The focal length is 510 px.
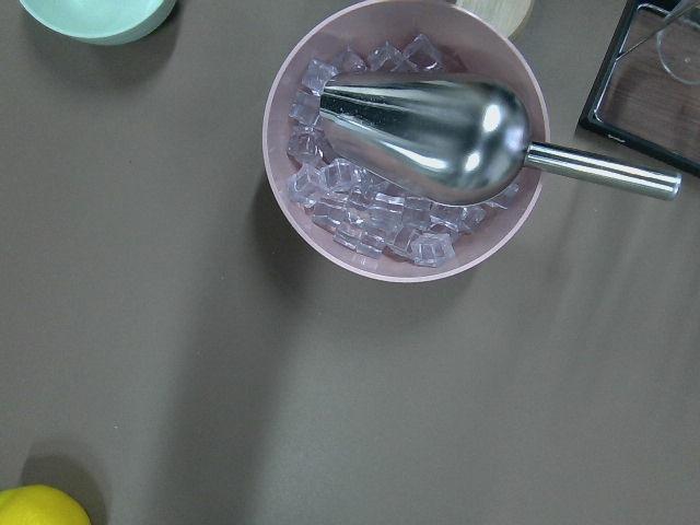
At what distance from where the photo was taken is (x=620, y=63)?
44.7 centimetres

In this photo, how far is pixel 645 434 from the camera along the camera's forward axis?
44.7cm

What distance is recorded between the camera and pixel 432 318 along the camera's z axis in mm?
443

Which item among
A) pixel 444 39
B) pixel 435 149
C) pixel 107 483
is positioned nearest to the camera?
pixel 435 149

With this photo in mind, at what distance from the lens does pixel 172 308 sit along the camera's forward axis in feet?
1.432

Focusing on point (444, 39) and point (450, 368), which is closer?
point (444, 39)

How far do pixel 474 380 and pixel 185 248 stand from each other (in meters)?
0.276

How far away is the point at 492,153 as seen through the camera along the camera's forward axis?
33.4cm

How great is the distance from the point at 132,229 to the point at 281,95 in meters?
0.182

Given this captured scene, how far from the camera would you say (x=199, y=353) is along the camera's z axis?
0.437 metres

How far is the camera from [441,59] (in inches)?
15.48

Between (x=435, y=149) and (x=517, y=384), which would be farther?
(x=517, y=384)

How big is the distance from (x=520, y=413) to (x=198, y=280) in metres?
0.304

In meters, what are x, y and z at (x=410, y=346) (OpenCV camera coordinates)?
(0.052, 0.075, 0.442)

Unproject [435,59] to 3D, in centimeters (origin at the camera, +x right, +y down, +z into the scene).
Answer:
(6.5, -15.6, 39.1)

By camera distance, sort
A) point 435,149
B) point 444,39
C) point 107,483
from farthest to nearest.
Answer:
point 107,483, point 444,39, point 435,149

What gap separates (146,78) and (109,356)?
0.795ft

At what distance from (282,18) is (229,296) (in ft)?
0.817

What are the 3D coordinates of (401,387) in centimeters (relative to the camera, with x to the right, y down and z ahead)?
(4.4, 11.1, 44.1)

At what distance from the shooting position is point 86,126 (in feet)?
1.433

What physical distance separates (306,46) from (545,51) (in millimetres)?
229

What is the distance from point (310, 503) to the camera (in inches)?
17.21

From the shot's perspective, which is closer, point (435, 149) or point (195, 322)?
point (435, 149)
